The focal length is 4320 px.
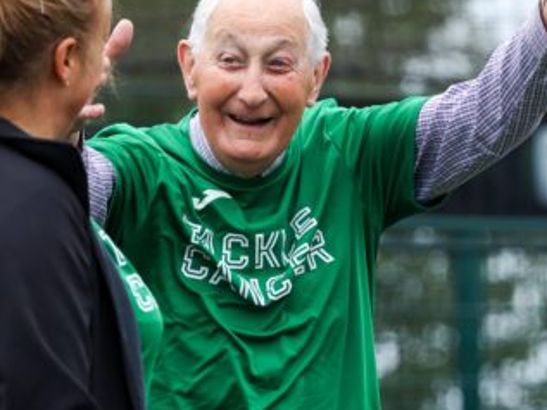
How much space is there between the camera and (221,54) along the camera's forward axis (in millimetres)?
7966

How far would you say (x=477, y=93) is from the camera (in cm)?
802

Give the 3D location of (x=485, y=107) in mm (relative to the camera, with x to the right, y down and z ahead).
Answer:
(391, -179, 7970)

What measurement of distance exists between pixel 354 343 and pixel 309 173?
373mm

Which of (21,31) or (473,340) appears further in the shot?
(473,340)

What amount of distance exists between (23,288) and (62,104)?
57 cm

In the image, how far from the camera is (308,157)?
322 inches

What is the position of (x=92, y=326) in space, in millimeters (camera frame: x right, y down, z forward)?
(-253, 170, 6046)

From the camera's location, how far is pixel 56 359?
226 inches

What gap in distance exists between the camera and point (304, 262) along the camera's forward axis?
26.3 feet

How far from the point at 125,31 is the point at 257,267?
650 millimetres

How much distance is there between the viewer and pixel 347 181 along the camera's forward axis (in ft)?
26.8

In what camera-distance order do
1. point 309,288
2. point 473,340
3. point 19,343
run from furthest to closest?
point 473,340 → point 309,288 → point 19,343

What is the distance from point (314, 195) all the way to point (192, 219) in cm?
24

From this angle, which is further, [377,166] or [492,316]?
[492,316]

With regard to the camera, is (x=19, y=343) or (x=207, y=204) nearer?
(x=19, y=343)

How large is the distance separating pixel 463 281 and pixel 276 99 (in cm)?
826

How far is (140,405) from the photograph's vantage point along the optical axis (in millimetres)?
6188

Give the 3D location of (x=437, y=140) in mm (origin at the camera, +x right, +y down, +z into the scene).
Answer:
(308, -121, 8125)

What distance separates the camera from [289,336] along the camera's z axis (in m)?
7.95

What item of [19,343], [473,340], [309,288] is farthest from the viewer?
[473,340]

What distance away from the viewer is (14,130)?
6034 millimetres

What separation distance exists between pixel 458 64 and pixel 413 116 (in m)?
8.72
